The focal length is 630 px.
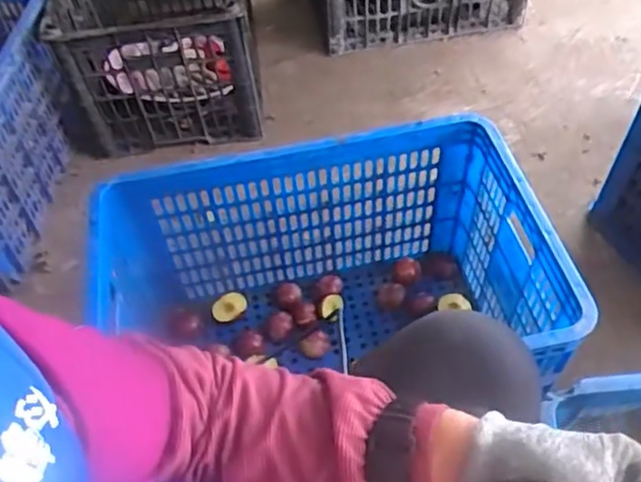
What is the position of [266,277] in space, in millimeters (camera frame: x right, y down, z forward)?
(-89, 60, 1035)

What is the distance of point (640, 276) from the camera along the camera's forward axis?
3.496 feet

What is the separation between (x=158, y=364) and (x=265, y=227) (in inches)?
22.66

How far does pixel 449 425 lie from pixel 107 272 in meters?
0.55

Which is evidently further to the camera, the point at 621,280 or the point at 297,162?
the point at 621,280

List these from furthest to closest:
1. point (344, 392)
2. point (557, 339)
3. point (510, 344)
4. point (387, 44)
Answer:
point (387, 44), point (557, 339), point (510, 344), point (344, 392)

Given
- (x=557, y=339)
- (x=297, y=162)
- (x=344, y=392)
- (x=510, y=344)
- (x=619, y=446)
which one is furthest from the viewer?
(x=297, y=162)

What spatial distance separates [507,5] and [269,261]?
0.90 meters

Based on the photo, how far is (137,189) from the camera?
82.0cm

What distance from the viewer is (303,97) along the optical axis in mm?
1432

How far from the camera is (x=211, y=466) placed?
0.38 m

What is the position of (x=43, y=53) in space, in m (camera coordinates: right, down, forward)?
(-0.464, -0.314, 1.079)

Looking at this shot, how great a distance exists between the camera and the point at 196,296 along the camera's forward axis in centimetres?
102.7

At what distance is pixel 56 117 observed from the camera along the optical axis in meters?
1.17

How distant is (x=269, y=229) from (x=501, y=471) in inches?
25.78

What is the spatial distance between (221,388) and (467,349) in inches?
9.41

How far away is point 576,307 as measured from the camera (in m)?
0.69

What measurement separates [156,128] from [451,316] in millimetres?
865

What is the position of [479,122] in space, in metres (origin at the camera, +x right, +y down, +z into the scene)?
(0.217, -0.161, 0.855)

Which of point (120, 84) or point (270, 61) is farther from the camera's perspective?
point (270, 61)

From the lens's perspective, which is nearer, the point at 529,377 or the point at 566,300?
the point at 529,377

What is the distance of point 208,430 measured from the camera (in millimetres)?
373

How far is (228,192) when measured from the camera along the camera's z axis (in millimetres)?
858
